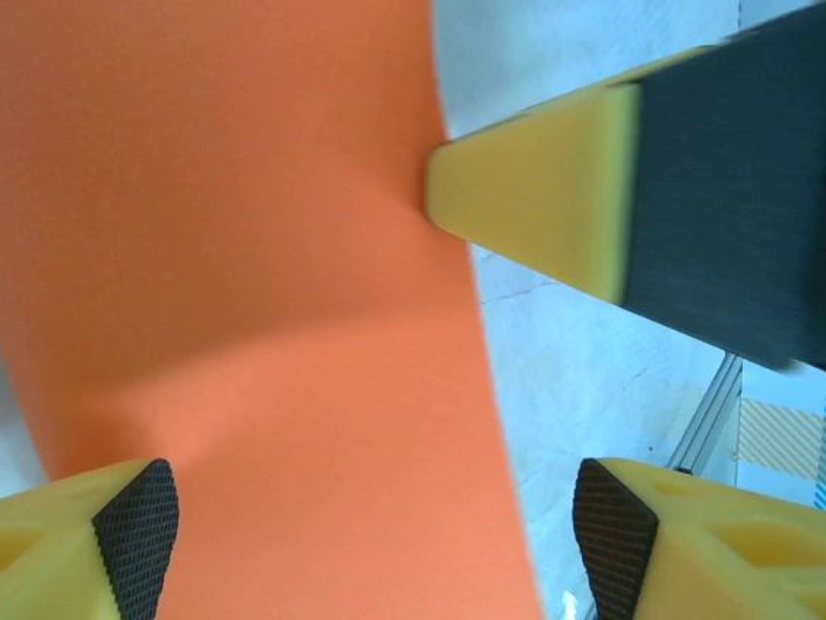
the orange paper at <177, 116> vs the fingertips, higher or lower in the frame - higher
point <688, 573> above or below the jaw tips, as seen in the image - below
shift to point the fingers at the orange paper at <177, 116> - 1.6 in left / 1.9 in up
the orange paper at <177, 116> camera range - 4.7 in
